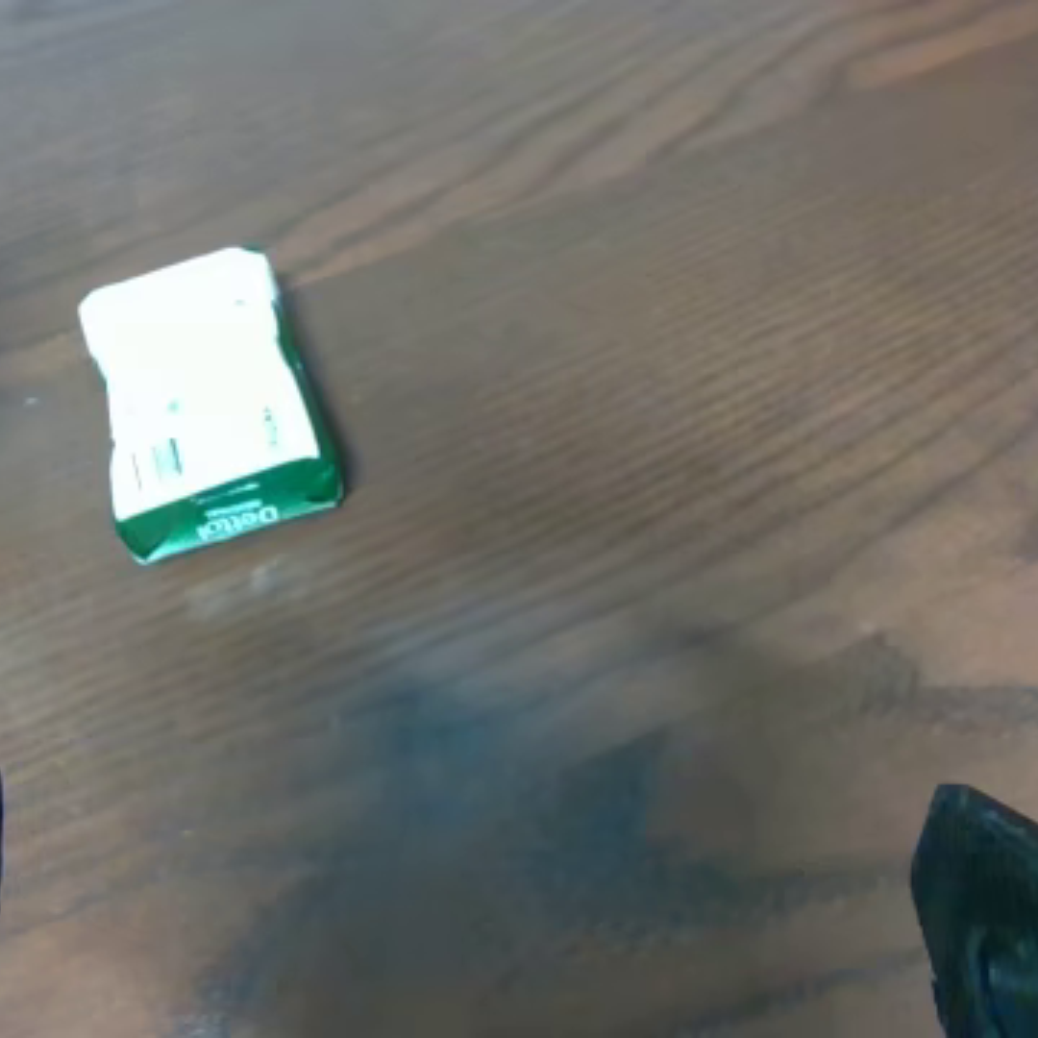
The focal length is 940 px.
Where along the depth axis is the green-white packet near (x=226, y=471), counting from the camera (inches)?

About 9.2 in

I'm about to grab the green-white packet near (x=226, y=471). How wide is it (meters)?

About 0.051 m

